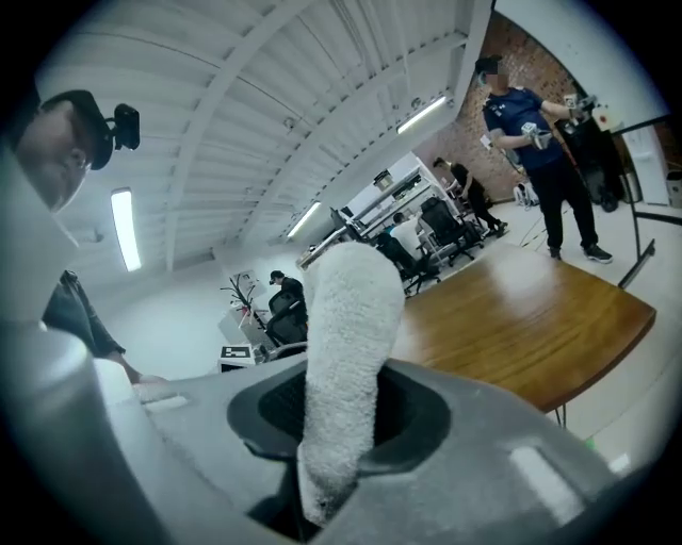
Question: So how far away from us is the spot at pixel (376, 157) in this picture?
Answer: About 10.9 feet from the camera.

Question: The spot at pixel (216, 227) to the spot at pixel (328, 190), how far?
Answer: roughly 8.6 feet

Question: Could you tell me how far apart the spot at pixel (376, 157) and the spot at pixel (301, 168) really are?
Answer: Approximately 6.5 feet.

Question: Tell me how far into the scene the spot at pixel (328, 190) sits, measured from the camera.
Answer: 12.1 feet from the camera.

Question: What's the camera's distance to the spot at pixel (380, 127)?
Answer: It's 8.3 feet away.

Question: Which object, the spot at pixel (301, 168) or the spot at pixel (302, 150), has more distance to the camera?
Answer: Looks like the spot at pixel (301, 168).

